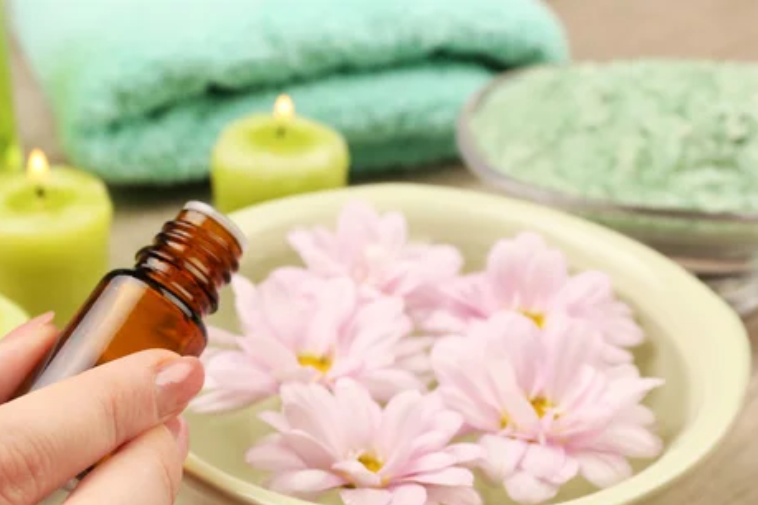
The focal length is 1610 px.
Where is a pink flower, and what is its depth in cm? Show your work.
Location: (309, 342)
Opposite edges: (203, 355), (426, 339)
Size in pixels = √((426 - 203)² + (355 - 339)²) = 224 px
Actual size ≈ 6.3 cm
Depth = focal length · actual size / size in pixels = 1610 · 6.3 / 224 = 45.3 cm
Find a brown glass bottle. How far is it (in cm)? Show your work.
Location: (151, 297)
Opposite edges: (18, 393), (236, 228)
Size in pixels = √((236 - 18)² + (393 - 228)²) = 273 px
Actual size ≈ 6.6 cm
Depth = focal length · actual size / size in pixels = 1610 · 6.6 / 273 = 38.9 cm
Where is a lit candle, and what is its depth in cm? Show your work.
Location: (40, 235)
Opposite edges: (14, 172), (71, 316)
Size in pixels = √((71 - 14)² + (316 - 172)²) = 155 px
Actual size ≈ 5.2 cm
Depth = focal length · actual size / size in pixels = 1610 · 5.2 / 155 = 54.0 cm
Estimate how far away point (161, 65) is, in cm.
61.3
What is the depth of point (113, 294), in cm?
38.5
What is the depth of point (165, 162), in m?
0.628
